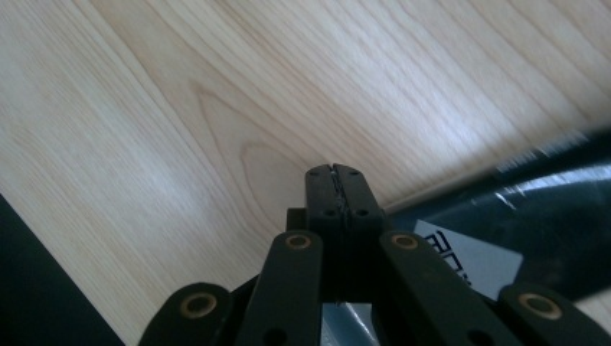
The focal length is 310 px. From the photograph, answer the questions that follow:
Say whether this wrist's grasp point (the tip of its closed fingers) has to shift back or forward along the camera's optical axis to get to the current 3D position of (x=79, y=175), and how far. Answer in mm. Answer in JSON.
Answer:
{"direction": "forward", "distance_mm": 20}

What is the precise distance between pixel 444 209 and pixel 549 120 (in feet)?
0.178

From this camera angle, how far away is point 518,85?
107 mm

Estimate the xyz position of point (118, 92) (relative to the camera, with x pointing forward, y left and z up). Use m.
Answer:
(0.127, 0.076, 0.033)

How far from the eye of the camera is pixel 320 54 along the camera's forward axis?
0.379ft

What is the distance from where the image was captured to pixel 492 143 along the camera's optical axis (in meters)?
0.110

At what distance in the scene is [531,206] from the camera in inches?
3.47

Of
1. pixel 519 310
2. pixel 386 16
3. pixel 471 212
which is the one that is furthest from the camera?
pixel 386 16

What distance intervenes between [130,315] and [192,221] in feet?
0.170

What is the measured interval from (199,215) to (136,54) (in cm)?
7.0

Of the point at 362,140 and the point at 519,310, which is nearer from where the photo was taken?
the point at 519,310

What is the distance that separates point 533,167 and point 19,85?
0.196 metres

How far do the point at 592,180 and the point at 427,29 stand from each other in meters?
0.068

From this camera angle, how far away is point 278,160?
12.0 cm

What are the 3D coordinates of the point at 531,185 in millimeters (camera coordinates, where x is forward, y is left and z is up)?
(88, -64, -4)

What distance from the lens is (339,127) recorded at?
11.6 centimetres

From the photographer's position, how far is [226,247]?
0.126 metres

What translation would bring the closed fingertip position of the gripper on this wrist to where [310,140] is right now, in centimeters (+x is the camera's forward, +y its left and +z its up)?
(0.6, 0.7, 1.9)

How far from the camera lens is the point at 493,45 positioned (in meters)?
0.107

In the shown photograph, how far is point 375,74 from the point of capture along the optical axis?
0.113m

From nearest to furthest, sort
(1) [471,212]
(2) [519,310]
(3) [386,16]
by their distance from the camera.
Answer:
(2) [519,310] < (1) [471,212] < (3) [386,16]

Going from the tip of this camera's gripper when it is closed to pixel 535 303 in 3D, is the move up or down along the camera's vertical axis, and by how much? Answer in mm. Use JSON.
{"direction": "down", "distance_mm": 17}

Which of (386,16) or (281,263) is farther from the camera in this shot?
(386,16)

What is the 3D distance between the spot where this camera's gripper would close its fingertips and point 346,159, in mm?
14

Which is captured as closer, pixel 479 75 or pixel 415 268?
pixel 415 268

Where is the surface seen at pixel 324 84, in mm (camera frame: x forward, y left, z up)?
(116, -7, 33)

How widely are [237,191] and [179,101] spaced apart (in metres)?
0.042
